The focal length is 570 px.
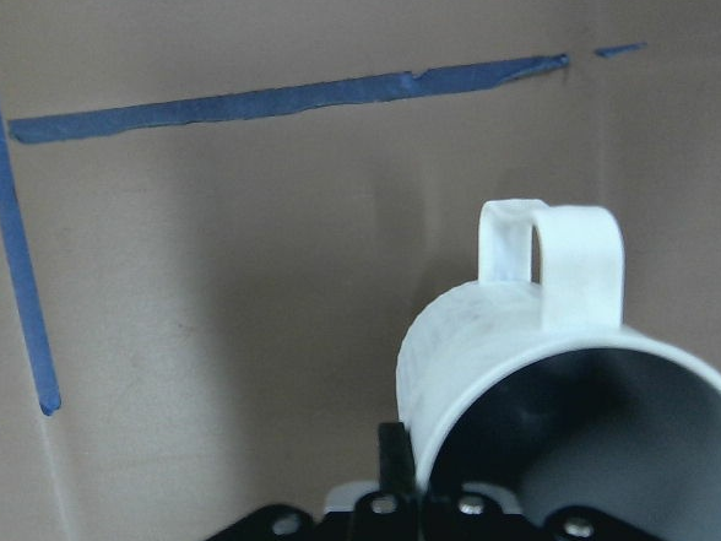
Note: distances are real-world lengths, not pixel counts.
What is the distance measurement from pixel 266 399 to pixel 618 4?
0.695 feet

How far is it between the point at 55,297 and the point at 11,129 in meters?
0.07

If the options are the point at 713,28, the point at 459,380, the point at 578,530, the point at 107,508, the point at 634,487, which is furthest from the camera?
the point at 107,508

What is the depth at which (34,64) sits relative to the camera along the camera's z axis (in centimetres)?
22.5

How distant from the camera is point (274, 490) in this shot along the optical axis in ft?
0.84

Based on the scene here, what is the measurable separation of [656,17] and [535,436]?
0.16 m

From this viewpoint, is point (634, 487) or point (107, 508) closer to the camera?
point (634, 487)

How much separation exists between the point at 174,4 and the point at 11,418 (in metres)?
0.19

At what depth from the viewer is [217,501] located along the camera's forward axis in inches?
10.20

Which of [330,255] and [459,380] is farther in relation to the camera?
[330,255]

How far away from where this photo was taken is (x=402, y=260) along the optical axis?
0.24m

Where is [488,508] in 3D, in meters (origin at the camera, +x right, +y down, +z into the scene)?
(0.025, 0.046, 0.110)

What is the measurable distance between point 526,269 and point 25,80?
206mm

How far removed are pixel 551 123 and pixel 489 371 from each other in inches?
5.01

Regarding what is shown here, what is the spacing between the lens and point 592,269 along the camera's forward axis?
14.3 cm

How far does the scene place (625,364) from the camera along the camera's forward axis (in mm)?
192

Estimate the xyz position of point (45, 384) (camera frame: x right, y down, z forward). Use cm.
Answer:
(-13.8, 5.0, 25.0)

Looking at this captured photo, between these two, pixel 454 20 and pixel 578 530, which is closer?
pixel 578 530

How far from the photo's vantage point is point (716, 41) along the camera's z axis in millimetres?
218

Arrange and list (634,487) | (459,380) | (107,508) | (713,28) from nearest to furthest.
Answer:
(459,380) < (634,487) < (713,28) < (107,508)

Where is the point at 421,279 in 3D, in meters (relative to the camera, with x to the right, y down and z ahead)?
(0.025, 0.004, 0.237)

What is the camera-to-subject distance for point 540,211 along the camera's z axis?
149 mm

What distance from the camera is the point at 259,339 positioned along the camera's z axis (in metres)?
0.24
